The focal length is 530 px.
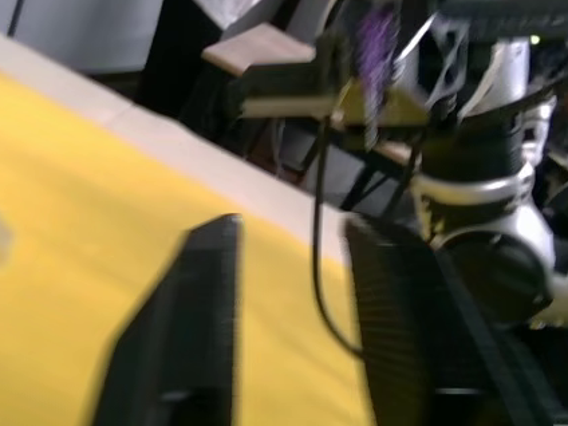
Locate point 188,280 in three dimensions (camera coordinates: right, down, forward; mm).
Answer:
(-13, 9, 73)

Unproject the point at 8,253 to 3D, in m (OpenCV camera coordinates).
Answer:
(-0.181, 0.027, 0.333)

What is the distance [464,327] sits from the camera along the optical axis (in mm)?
69

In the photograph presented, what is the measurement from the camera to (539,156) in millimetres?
318

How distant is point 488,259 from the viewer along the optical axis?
332 mm

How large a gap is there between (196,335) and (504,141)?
273 millimetres

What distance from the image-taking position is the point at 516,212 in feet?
1.06

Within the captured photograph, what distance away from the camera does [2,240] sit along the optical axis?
0.34 m

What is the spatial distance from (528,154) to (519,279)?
7.7 centimetres

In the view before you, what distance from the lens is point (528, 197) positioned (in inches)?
12.83

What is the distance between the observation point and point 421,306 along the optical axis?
7.1cm

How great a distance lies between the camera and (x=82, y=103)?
2.056 feet

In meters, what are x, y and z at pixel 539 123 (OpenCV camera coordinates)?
(0.146, -0.051, 0.311)

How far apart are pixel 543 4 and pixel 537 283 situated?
20.5cm

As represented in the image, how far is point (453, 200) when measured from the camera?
317mm
